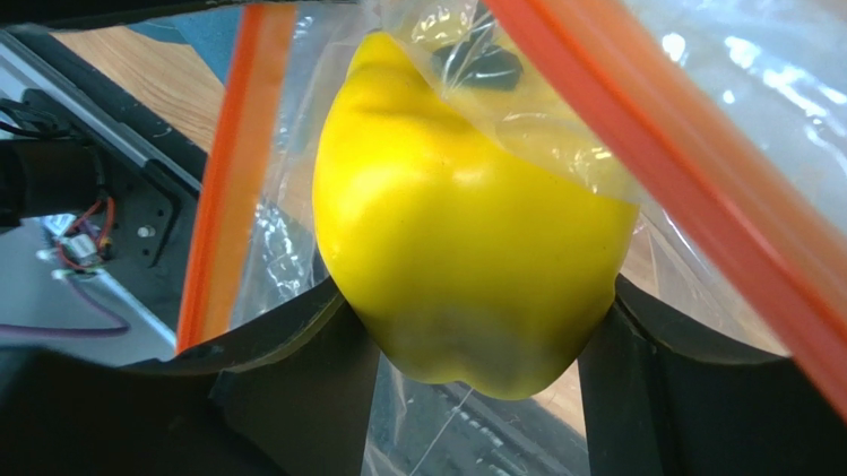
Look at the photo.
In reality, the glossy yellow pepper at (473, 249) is 66 mm wide.
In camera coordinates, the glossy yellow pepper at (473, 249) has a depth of 85 mm.
